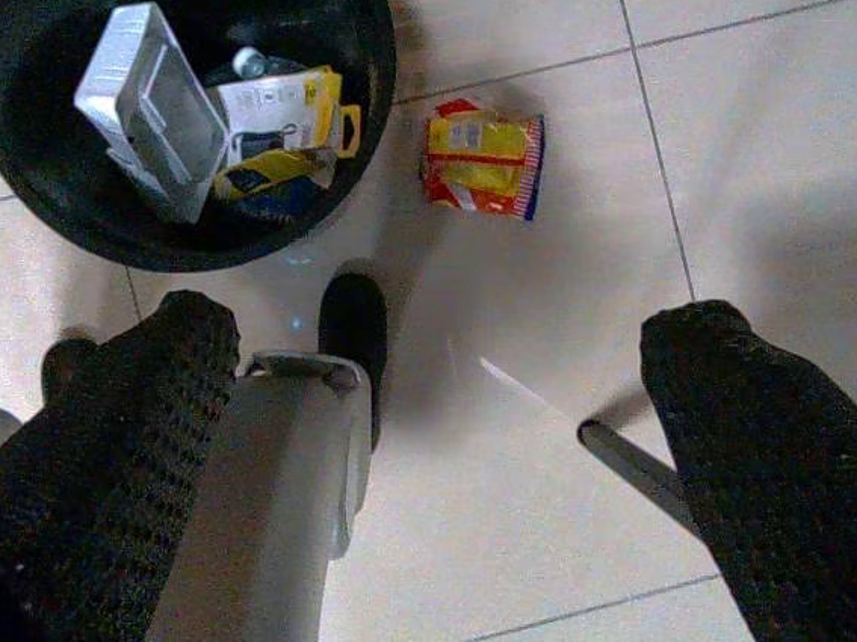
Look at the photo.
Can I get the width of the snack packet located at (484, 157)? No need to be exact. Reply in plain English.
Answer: 11 centimetres, roughly.
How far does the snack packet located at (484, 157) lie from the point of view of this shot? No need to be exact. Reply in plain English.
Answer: Its depth is about 58 centimetres.
